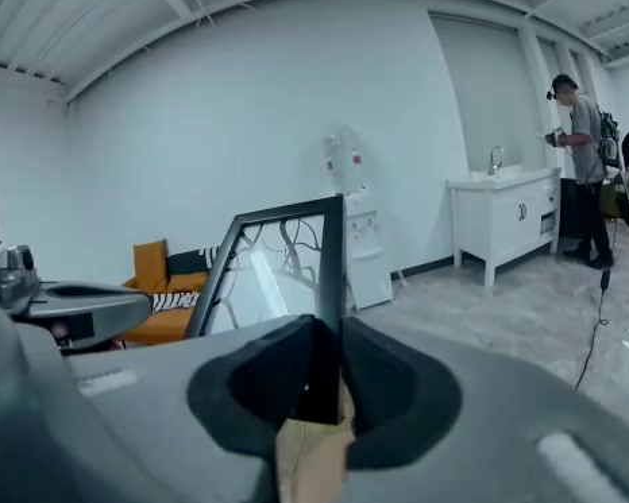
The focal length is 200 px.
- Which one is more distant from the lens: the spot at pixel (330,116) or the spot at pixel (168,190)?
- the spot at pixel (168,190)
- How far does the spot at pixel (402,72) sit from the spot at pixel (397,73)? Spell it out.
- fifty-four millimetres
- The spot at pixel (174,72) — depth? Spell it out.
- one thousand one hundred seventy millimetres
